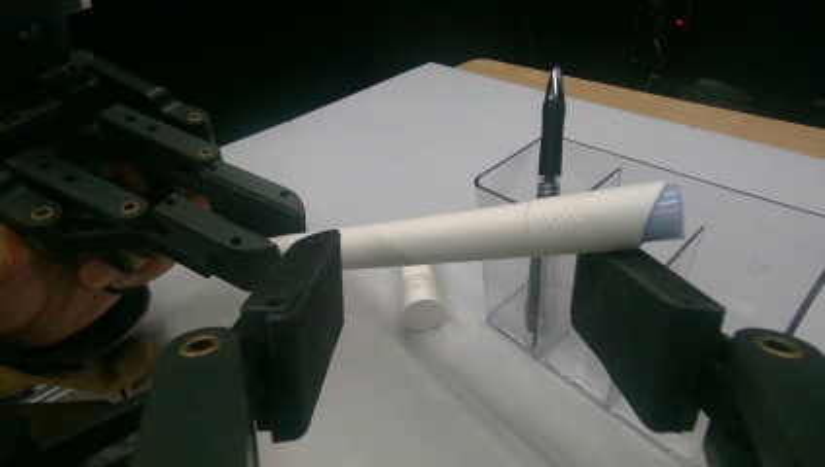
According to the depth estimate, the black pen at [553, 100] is 8.3 in from the camera.
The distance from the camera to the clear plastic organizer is 6.8 in.
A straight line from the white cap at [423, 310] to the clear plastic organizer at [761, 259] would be 6.5 in long.
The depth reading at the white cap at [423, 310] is 10.0 in.
